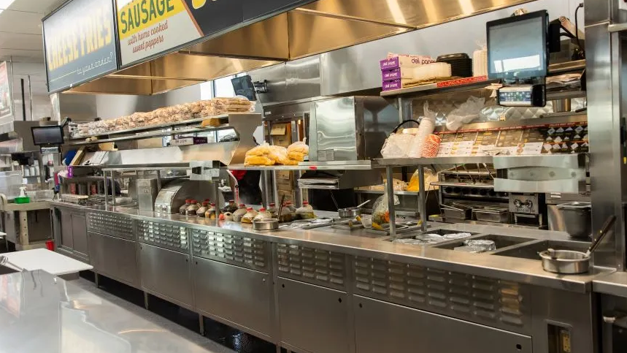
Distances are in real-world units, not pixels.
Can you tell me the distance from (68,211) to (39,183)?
2828 mm

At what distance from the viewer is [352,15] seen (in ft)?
11.5

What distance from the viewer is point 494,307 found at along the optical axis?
2461mm

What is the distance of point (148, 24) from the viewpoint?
14.7ft

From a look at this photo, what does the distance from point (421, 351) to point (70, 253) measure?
20.2 ft

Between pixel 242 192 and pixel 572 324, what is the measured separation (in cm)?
465

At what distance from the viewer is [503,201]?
534 centimetres

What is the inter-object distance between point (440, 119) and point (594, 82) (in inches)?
136

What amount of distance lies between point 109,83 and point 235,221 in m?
2.78

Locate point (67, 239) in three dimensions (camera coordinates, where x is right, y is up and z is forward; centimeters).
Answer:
(-333, -85, 774)

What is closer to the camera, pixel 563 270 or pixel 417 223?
pixel 563 270

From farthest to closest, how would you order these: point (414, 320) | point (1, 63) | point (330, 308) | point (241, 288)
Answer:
point (1, 63) → point (241, 288) → point (330, 308) → point (414, 320)

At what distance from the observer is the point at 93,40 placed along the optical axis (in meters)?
5.37

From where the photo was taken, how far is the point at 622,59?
2209 millimetres

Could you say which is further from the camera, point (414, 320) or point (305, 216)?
point (305, 216)

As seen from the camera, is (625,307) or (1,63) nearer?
(625,307)

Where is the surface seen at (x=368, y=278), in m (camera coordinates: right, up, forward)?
(0.31, -0.58, 3.12)

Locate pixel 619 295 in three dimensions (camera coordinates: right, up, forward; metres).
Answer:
(1.17, -0.46, 2.03)

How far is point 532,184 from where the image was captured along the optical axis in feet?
8.34

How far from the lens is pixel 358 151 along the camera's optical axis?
11.9ft

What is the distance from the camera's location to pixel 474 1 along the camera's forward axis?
125 inches

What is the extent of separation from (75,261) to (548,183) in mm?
2744

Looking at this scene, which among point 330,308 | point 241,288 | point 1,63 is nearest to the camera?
point 330,308
